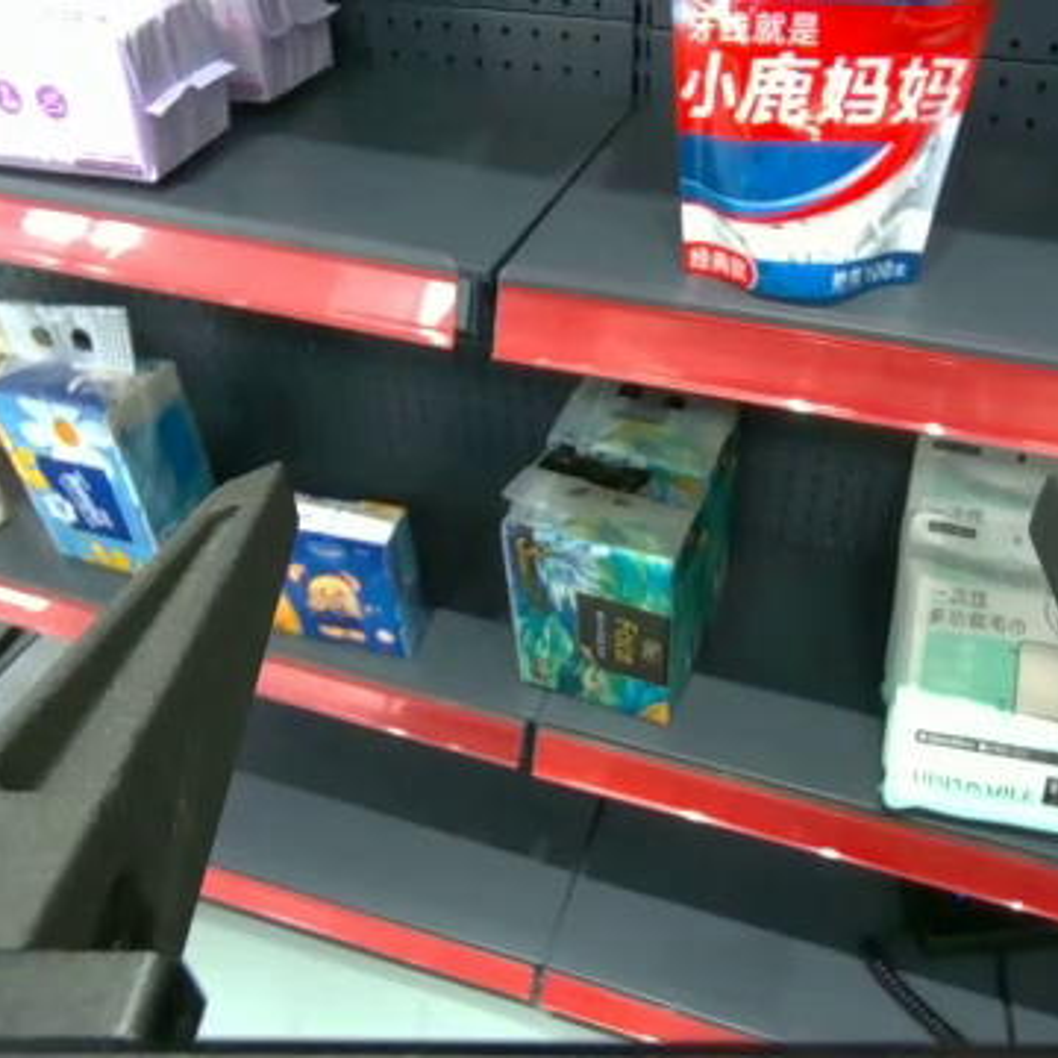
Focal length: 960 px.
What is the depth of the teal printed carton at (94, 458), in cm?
79.4
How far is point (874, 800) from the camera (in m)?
0.709
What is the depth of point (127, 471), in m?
0.764
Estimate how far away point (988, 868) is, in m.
0.688
